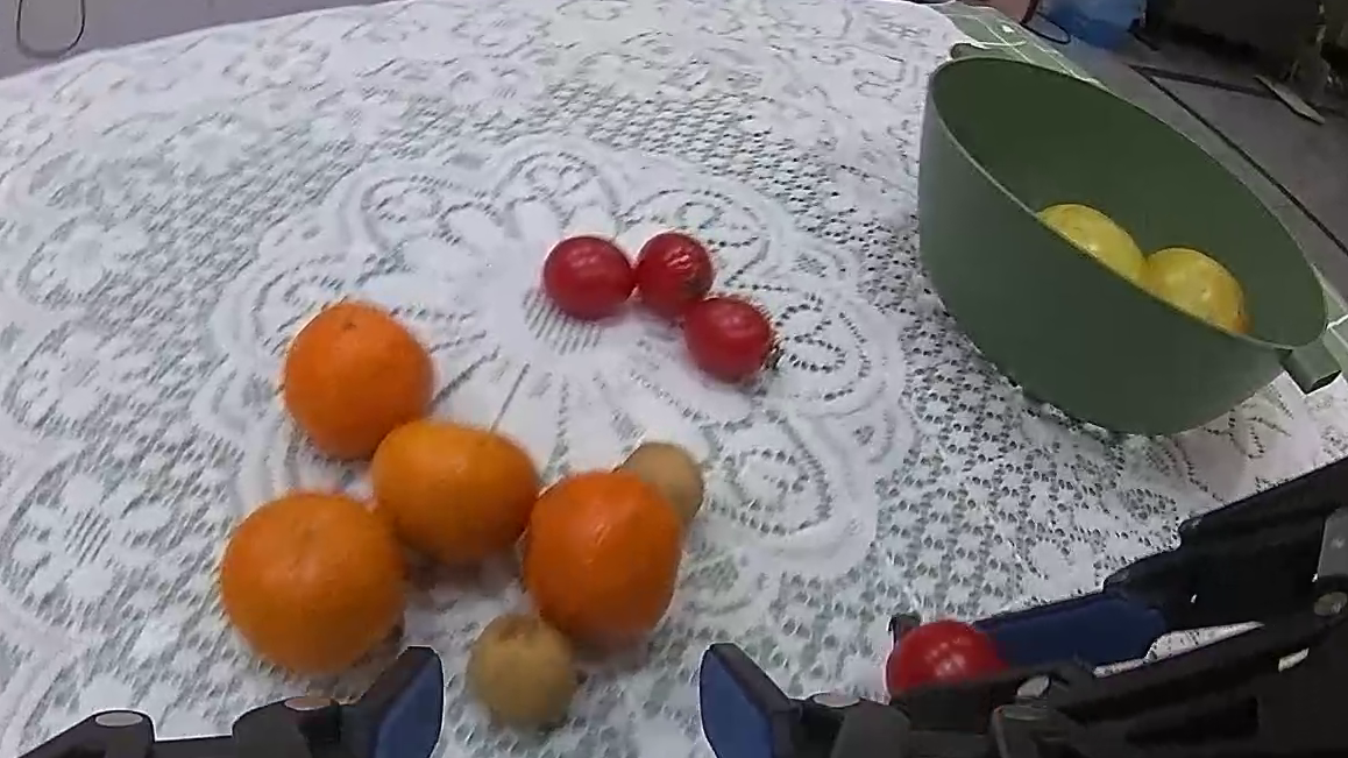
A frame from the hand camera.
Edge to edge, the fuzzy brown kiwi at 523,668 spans 27 mm.
